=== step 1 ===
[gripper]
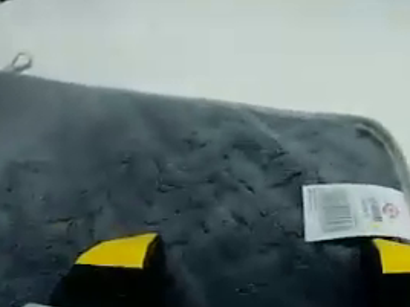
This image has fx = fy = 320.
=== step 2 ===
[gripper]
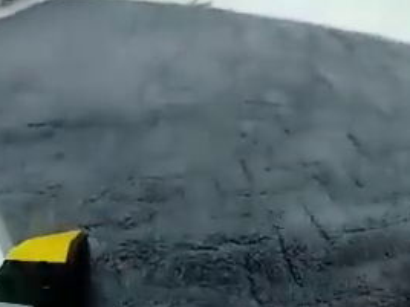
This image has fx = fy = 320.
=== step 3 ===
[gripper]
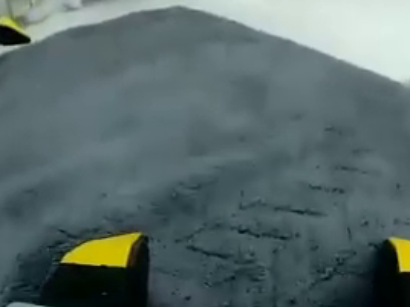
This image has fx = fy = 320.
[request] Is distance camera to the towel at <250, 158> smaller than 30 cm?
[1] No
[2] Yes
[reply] [2] Yes
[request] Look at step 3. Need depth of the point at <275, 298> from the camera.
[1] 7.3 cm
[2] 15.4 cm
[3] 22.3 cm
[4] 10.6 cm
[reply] [4] 10.6 cm
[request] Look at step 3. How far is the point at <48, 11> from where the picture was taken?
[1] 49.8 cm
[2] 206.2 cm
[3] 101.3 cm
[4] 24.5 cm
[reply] [1] 49.8 cm
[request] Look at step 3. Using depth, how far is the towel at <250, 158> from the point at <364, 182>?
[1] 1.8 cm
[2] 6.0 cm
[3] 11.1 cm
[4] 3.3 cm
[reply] [2] 6.0 cm
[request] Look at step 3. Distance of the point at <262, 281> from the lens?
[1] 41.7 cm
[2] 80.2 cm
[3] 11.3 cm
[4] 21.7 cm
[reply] [3] 11.3 cm
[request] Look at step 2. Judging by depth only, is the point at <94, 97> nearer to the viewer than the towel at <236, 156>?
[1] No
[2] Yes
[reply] [1] No
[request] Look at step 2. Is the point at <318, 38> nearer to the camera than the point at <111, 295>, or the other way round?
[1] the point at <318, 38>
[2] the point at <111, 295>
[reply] [2] the point at <111, 295>
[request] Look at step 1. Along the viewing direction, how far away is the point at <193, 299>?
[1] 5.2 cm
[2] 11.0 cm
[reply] [2] 11.0 cm
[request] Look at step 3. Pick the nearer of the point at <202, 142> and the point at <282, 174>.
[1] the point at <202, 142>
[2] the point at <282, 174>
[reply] [2] the point at <282, 174>
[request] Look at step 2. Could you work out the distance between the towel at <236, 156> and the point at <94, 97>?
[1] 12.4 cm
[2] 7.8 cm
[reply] [1] 12.4 cm
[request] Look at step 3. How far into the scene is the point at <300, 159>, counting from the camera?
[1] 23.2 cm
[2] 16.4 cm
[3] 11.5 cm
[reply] [2] 16.4 cm
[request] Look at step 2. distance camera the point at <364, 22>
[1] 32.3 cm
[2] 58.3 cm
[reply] [1] 32.3 cm
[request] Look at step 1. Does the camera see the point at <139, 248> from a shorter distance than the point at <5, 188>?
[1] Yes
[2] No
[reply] [1] Yes
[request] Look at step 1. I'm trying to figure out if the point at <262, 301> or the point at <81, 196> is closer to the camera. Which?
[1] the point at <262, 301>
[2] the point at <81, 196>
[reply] [1] the point at <262, 301>
